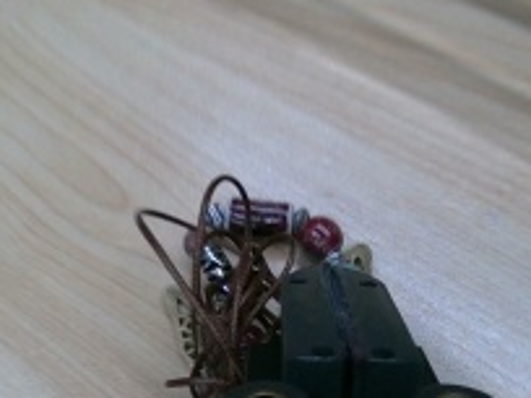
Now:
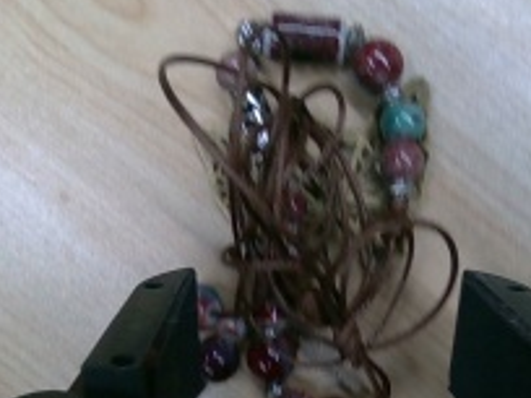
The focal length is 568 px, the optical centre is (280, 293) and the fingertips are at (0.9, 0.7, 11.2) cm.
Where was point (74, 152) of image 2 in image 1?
[48, 313]
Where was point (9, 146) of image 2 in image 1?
out of view
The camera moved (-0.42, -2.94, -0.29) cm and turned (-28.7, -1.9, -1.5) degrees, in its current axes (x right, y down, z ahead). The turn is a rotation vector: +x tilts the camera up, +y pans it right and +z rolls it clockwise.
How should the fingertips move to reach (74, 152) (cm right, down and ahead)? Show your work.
Same point in image 1: (48, 313)
Lens distortion: small
Without the rotation = (48, 313) rotated by (28.7, 1.9, 1.5) degrees = (47, 2)
Disparity in y = 2 - 152 = -150 px
Pixels from centre = 2 - 293 = -291 px
Depth = (focal length * move down - pixels from centre * move ahead) / disparity = (568 * (-2.94) - (-291) * (-0.29)) / (-150) = (-1669.92 - 84.39) / (-150) = -1754.31 / (-150) = 11.7 cm
Right of the camera = (x - centre x) * depth / focal length = (74 - 280) * 11.7 / 568 = -4.2 cm
Down from the camera = (y - centre y) * depth / focal length = (152 - 293) * 11.7 / 568 = -2.9 cm
Offset = (right, down, depth) - fingertips = (-4.2, -2.9, 11.7) - (0.9, 0.7, 11.2) = (-5.1, -3.6, 0.5) cm
Is that point where the fingertips would close? no
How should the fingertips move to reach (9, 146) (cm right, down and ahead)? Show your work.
Same point in image 1: out of view, so can't triangulate
Depth by eye: about 12.0 cm
Right of the camera = (x - centre x) * depth / focal length = (9 - 280) * 12.0 / 568 = -5.7 cm
Down from the camera = (y - centre y) * depth / focal length = (146 - 293) * 12.0 / 568 = -3.1 cm
Offset = (right, down, depth) - fingertips = (-5.7, -3.1, 12.0) - (0.9, 0.7, 11.2) = (-6.6, -3.8, 0.8) cm
Is that point where the fingertips would close? no
